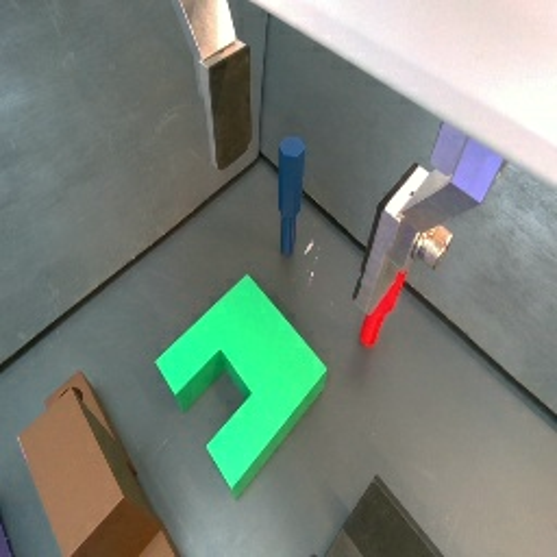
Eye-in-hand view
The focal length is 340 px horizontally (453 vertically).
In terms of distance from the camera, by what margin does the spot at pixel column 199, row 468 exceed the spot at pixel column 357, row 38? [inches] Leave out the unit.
7.8
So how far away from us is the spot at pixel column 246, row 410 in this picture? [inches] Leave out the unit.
10.2
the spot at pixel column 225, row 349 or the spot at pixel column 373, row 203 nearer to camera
spot at pixel column 225, row 349
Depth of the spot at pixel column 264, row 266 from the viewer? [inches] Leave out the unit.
14.2
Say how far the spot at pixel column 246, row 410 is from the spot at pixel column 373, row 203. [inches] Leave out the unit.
8.3
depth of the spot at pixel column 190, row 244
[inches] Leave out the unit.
14.7
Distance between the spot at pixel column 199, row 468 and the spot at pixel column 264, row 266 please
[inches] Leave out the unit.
6.3
